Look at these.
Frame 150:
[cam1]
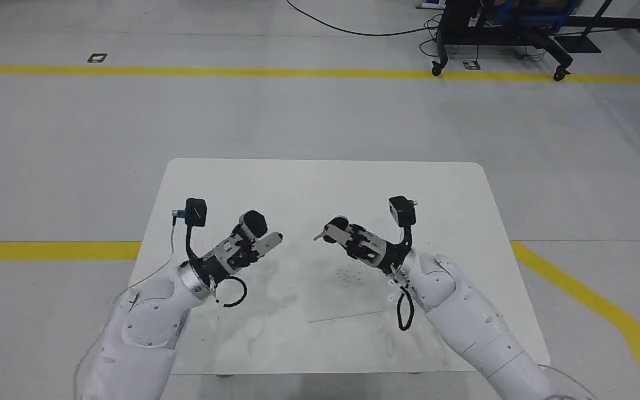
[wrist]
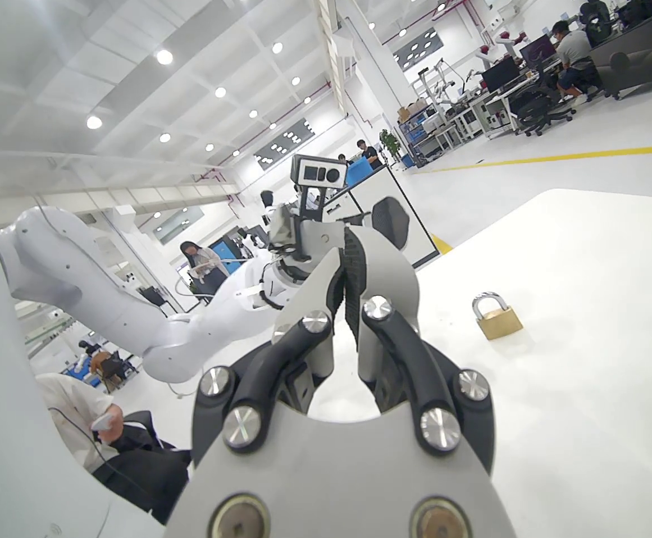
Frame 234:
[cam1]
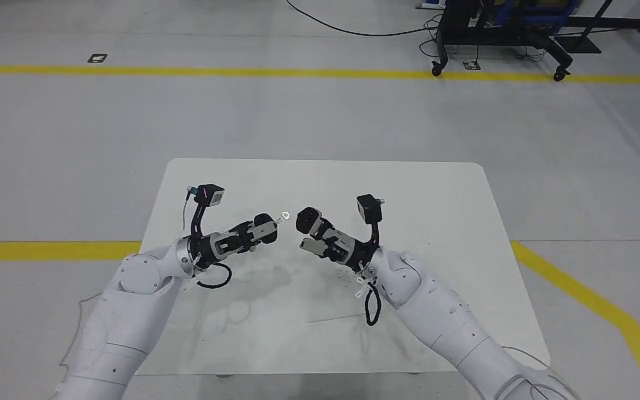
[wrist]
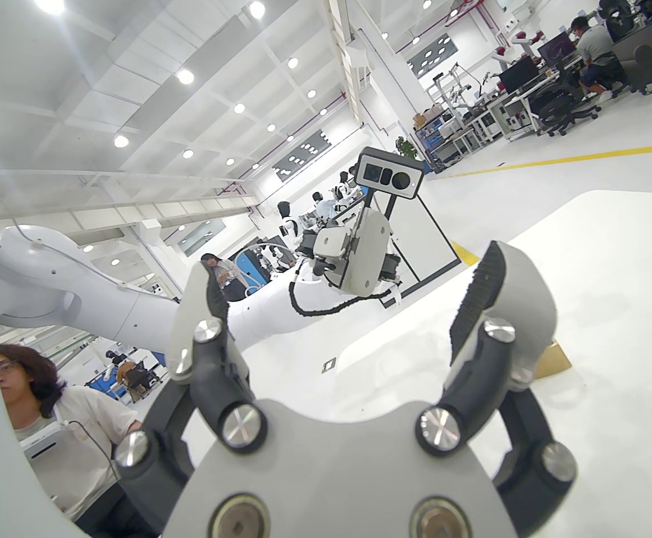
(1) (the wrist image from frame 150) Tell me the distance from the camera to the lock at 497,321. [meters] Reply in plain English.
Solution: 0.32 m, roughly.
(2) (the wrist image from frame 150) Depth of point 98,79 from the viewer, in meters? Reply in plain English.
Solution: I'd estimate 2.89 m.
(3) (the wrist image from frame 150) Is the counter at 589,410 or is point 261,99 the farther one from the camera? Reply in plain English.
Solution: That's point 261,99.
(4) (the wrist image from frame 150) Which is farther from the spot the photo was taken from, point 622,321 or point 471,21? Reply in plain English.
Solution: Point 471,21 is the more distant one.
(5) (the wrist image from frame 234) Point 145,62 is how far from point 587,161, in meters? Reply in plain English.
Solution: Approximately 4.64 m.
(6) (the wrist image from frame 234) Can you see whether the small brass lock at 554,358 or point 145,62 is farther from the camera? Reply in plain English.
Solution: I think point 145,62.
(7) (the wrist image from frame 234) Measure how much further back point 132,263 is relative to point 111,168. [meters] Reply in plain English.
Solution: 1.50 m behind.
